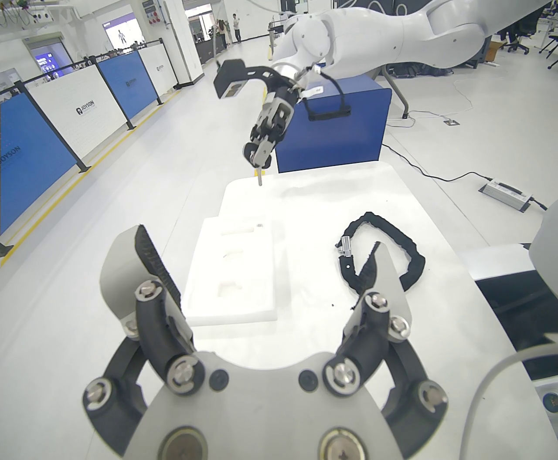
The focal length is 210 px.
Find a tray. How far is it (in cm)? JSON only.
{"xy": [236, 309], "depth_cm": 41.6}
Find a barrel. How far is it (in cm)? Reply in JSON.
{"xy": [347, 245], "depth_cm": 47.6}
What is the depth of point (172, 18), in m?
4.40
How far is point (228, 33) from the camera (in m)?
5.79
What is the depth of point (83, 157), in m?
2.80
